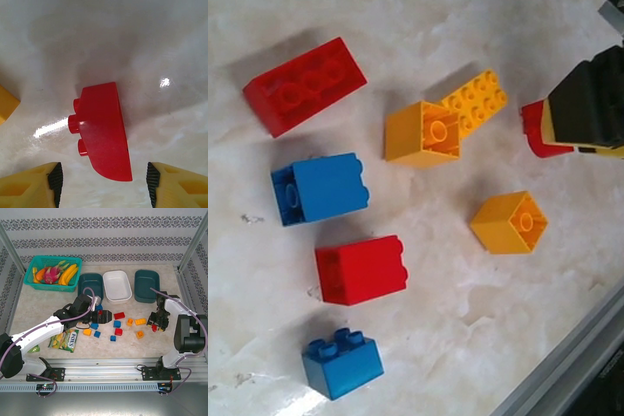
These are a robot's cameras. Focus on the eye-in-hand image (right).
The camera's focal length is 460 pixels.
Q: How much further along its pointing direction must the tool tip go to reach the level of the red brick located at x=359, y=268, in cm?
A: 13.3
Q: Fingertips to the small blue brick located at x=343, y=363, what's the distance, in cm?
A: 15.6
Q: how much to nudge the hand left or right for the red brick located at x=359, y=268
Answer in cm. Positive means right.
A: -3.3
